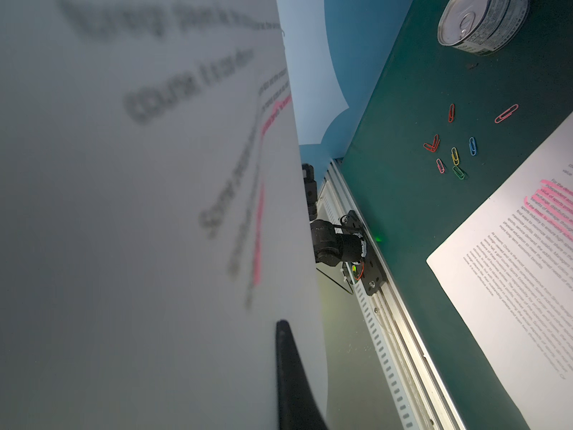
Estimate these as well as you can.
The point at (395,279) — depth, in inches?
Approximately 20.0 in.

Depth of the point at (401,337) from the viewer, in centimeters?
That's 48.2 cm.

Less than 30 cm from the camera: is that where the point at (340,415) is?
No.

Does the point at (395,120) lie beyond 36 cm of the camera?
Yes.

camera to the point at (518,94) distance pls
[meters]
It's roughly 0.322 m from the lens.

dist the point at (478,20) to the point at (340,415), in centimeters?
Estimated: 79.7 cm.

